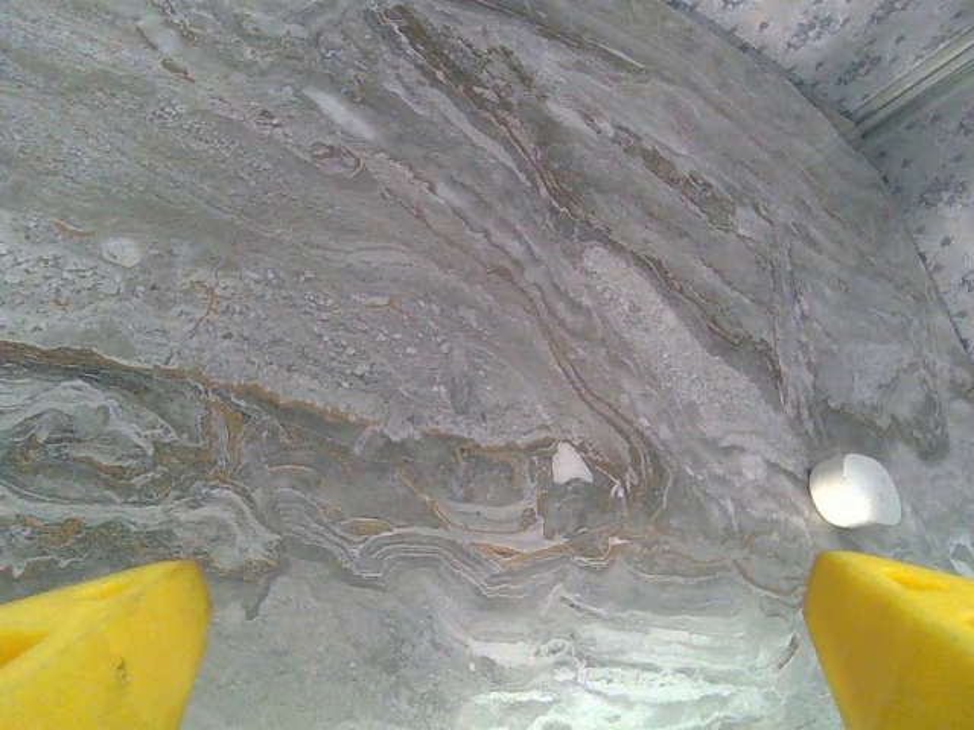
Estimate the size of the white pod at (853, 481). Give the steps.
Actual span ≈ 4.1 cm
Edge pixels: (852, 453), (857, 526)
Span in pixels = √((857 - 852)² + (526 - 453)²) = 73 px
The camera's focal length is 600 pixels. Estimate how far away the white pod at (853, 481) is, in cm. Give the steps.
Distance from the camera = focal length · actual span / span in pixels = 600 · 4.1 / 73 = 33.7 cm
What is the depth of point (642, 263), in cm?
34.3
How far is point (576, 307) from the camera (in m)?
0.294
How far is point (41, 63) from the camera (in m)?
0.192
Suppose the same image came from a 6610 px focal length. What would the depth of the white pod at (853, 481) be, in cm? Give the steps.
Distance from the camera = focal length · actual span / span in pixels = 6610 · 4.1 / 73 = 371.2 cm
